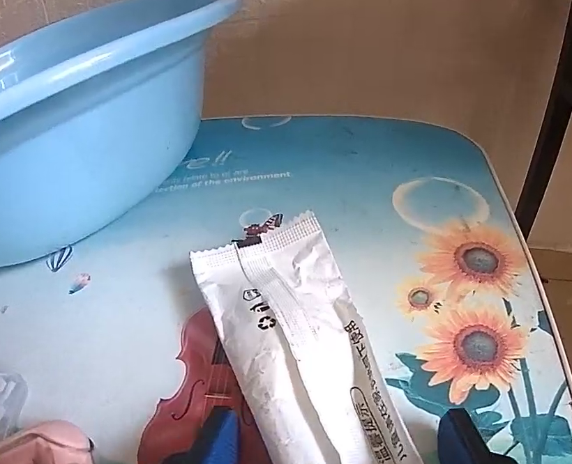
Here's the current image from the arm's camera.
(1) Which one is farther, camera-wise: the spot at pixel (347, 410) or the spot at pixel (168, 250)?
Solution: The spot at pixel (168, 250)
(2) Could you estimate how far the spot at pixel (448, 286) is from the camera? Roughly is fine.
Solution: 163 millimeters
(3) I want the one farther from the camera, the spot at pixel (376, 226) or the spot at pixel (24, 58).
Solution: The spot at pixel (24, 58)
